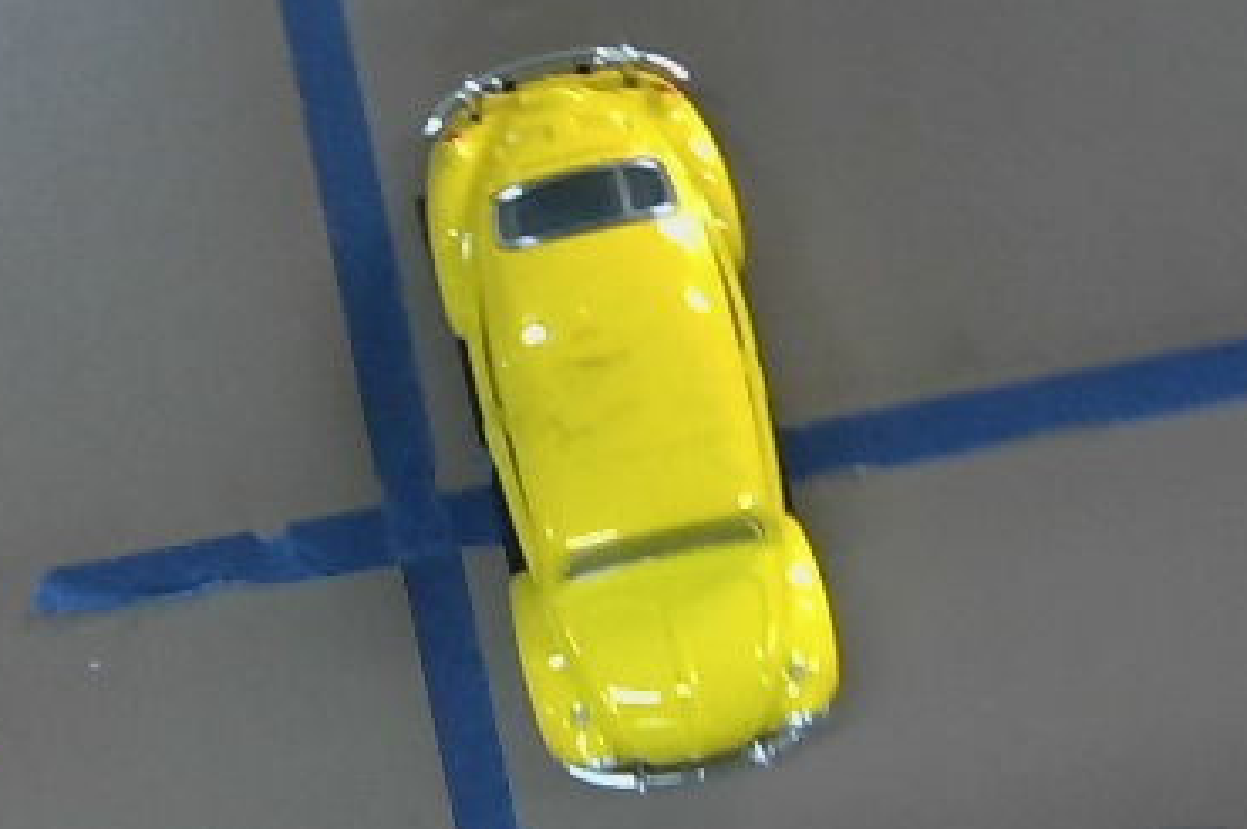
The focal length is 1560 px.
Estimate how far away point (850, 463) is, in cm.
25.7
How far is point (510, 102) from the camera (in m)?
0.241
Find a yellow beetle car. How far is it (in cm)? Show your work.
Position in the image: (672, 625)
Edge pixels: (486, 447), (763, 386)
Apparent size = sqrt((763 - 486)^2 + (447 - 386)^2) = 284 px
Actual size ≈ 4.2 cm
Distance from the camera = focal length * actual size / apparent size = 1560 * 4.2 / 284 = 23.1 cm
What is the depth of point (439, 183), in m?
0.239
